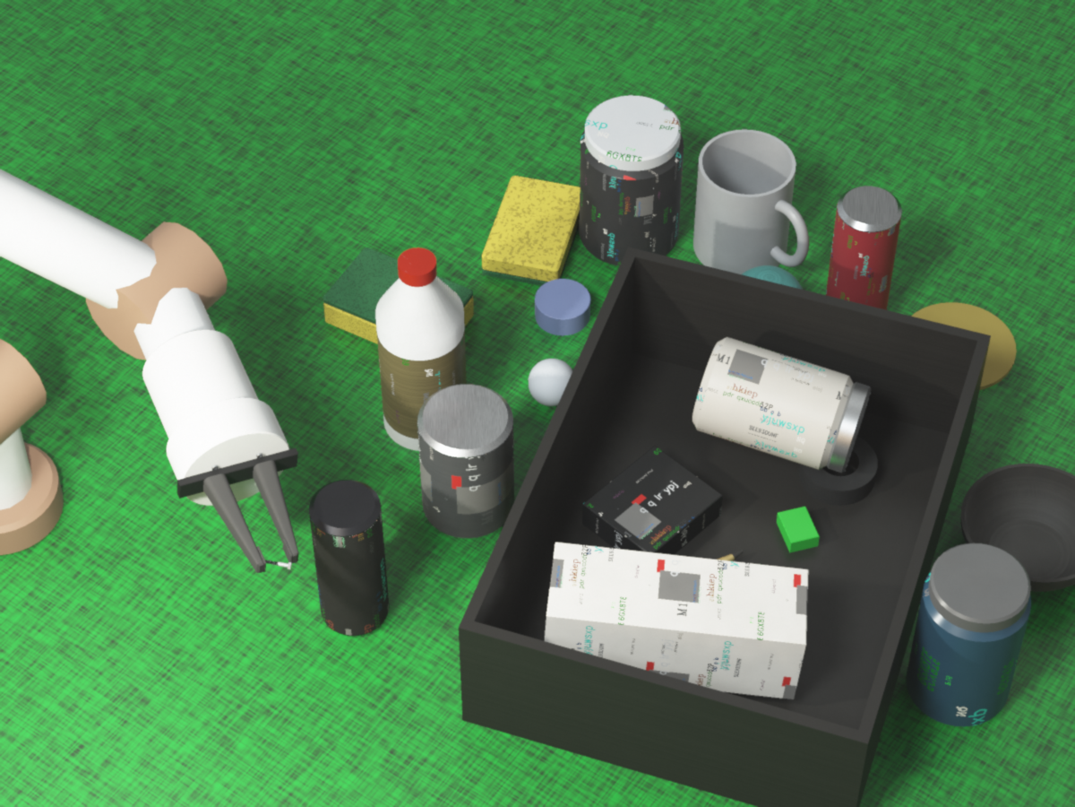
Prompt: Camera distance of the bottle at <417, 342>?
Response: roughly 1.90 meters

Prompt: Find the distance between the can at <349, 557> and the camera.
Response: roughly 1.79 meters

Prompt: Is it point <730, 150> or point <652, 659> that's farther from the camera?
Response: point <730, 150>

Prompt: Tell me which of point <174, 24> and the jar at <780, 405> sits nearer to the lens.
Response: the jar at <780, 405>

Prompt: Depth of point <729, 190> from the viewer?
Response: roughly 2.15 meters

